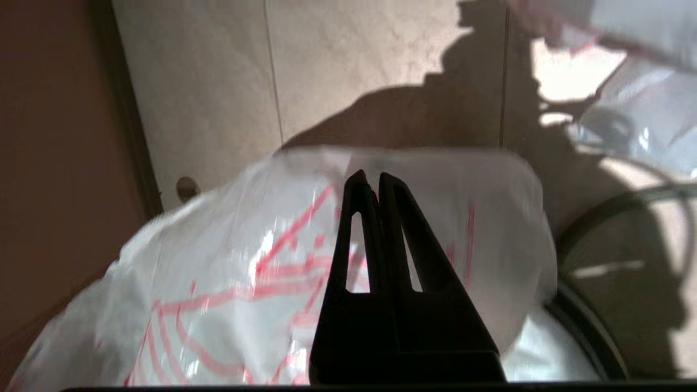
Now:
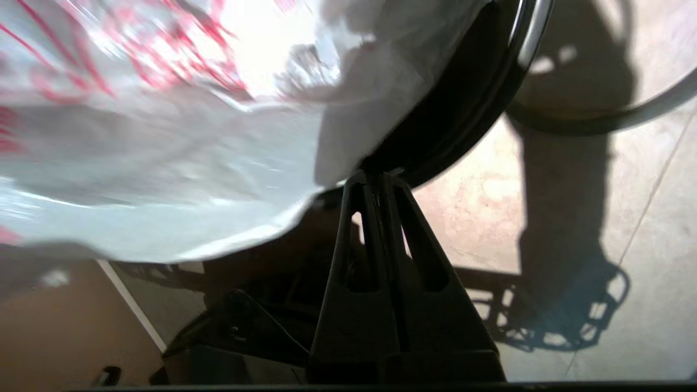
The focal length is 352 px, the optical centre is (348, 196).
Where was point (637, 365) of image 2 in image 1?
out of view
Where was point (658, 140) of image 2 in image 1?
out of view
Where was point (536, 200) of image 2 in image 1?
out of view
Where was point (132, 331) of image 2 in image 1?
out of view
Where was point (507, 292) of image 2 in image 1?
out of view
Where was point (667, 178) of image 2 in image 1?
out of view
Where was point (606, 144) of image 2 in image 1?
out of view
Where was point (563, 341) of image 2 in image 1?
out of view
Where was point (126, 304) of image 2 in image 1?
out of view
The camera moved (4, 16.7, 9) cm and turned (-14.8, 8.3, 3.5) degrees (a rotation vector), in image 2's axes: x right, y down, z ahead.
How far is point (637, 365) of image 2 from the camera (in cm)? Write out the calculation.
Match in image 1: out of view, so can't triangulate
Estimated depth: about 60.6 cm
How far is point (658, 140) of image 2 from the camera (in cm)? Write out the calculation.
Match in image 1: out of view, so can't triangulate
Estimated depth: about 40.4 cm
